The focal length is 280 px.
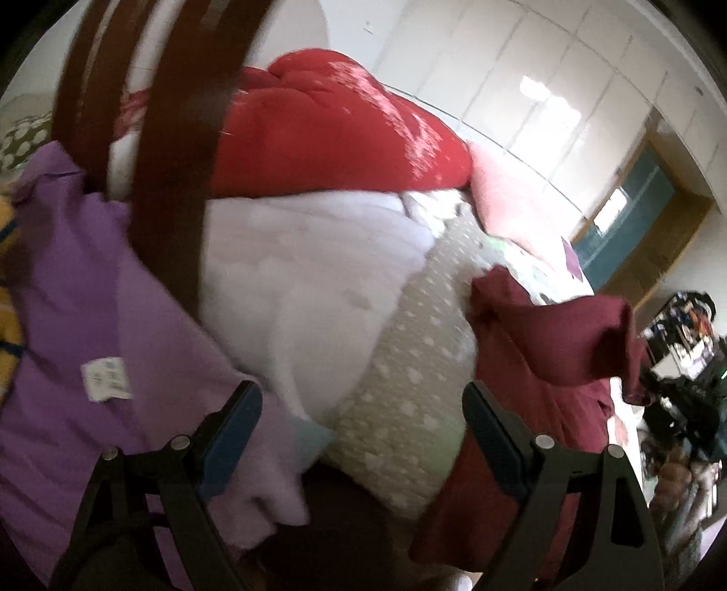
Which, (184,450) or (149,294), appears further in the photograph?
(149,294)

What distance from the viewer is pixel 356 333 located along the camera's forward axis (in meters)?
0.265

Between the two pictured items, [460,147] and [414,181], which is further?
[460,147]

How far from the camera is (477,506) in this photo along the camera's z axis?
195 mm

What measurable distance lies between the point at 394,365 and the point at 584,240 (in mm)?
3424

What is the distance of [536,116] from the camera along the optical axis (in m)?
1.460

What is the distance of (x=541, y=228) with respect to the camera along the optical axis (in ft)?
2.230

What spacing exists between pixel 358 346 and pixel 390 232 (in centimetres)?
23.6

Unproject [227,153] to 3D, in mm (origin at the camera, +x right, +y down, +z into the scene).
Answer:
(-154, -175, 259)

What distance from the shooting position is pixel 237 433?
8.4 centimetres

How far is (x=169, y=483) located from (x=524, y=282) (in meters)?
0.680

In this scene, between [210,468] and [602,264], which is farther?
[602,264]

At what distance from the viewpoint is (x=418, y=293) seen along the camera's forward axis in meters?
0.357

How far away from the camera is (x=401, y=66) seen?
1620 mm

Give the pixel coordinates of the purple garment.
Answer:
(73, 282)

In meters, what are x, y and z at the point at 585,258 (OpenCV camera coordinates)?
(2.640, -0.573, 2.542)

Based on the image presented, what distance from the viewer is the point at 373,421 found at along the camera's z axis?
0.221 metres

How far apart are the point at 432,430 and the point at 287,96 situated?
0.441m
